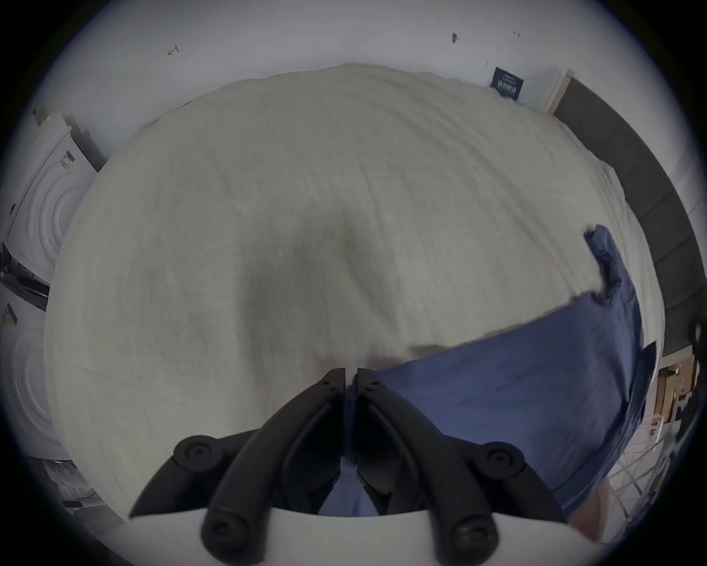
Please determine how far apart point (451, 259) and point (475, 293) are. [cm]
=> 3.4 cm.
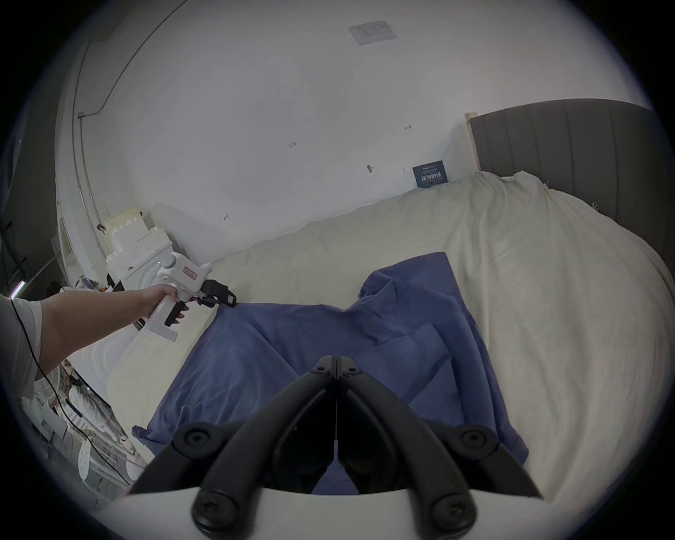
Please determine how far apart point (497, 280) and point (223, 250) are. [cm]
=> 157.3 cm.
